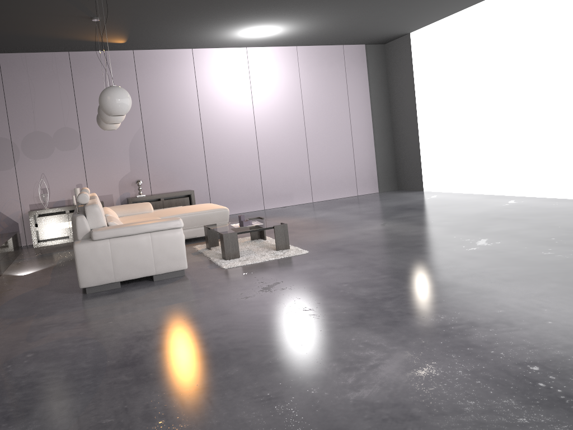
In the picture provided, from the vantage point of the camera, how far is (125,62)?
326 inches

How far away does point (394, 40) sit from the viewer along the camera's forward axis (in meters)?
9.81

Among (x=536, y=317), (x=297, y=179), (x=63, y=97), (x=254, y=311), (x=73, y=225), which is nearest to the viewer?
(x=536, y=317)

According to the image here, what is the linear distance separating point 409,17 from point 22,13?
18.6ft

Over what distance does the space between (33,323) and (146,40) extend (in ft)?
17.5

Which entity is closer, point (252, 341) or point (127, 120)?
point (252, 341)

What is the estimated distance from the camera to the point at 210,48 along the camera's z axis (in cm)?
881

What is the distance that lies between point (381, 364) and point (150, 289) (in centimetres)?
246

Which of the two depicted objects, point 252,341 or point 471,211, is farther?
point 471,211

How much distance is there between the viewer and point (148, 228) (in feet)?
14.4

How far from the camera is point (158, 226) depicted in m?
4.44

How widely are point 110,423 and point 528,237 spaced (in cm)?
397

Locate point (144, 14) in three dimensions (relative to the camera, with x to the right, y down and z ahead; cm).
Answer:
(-186, -229, 646)

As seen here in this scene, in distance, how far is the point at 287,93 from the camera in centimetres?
938

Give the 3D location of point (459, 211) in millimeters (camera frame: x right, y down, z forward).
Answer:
(2303, 278, 6613)

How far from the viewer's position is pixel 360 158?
9.99m

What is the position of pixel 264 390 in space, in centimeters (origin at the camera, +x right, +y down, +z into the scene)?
(-9, 88, 218)

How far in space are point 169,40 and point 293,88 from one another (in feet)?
8.29

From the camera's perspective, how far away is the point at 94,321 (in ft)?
11.3

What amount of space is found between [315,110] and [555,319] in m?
7.37

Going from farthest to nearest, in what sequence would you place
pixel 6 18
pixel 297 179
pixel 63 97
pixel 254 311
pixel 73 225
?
pixel 297 179, pixel 63 97, pixel 6 18, pixel 73 225, pixel 254 311

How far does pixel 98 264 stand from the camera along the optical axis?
4259 mm

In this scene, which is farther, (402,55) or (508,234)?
(402,55)
